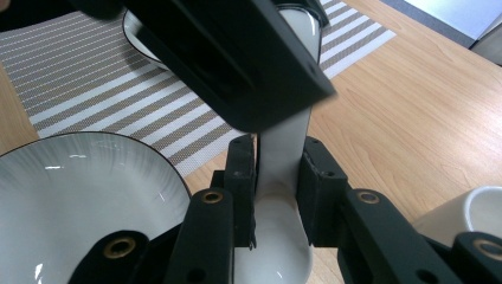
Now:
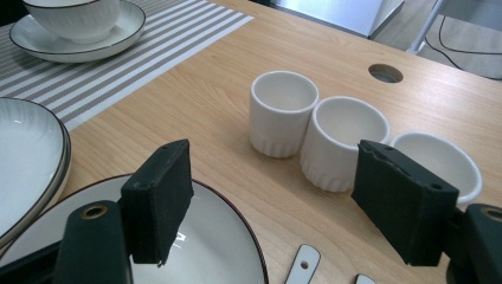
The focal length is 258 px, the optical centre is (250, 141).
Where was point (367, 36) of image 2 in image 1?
[474, 39]
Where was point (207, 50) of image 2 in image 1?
[340, 78]
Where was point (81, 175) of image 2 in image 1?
hidden
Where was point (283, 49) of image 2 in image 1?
[438, 94]
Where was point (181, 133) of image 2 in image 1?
hidden
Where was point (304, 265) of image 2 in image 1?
out of view
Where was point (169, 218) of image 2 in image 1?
on the gripper
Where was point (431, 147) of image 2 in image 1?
out of view
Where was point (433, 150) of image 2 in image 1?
out of view
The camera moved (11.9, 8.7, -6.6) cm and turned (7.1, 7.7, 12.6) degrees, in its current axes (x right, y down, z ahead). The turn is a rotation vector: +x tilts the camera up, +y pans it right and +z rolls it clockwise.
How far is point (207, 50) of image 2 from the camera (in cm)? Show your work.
In image 1: (340, 78)
Lens distortion: small
With the camera's turn undone = (340, 78) rotated by (-7.1, -7.7, -12.6) degrees = (290, 99)
Shift in x = 290 - 207 = 83 px
Pixels from centre = 290 - 250 = 40 px
Depth = (focal length · move right - pixels from centre · move ahead) / shift = (258 · 11.9 - 40 · (-6.6)) / 83 = (3070.2 - (-264)) / 83 = 3334.2 / 83 = 40.2 cm
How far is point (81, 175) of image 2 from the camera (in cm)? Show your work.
In image 1: hidden, so can't triangulate
Estimated depth ≈ 24.4 cm
